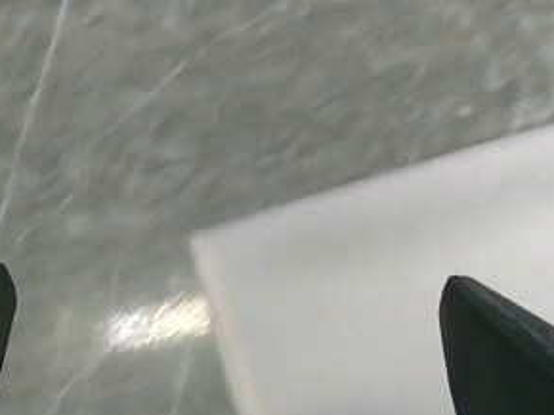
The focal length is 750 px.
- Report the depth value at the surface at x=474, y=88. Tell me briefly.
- The surface at x=474, y=88 sits 0.467 meters from the camera.
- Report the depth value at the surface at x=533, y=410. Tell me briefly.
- The surface at x=533, y=410 sits 0.102 meters from the camera.
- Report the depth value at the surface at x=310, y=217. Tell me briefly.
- The surface at x=310, y=217 sits 0.446 meters from the camera.
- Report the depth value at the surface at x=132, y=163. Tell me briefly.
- The surface at x=132, y=163 sits 0.450 meters from the camera.
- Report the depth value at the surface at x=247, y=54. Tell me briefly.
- The surface at x=247, y=54 sits 0.467 meters from the camera.
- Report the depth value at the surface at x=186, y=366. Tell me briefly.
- The surface at x=186, y=366 sits 0.426 meters from the camera.
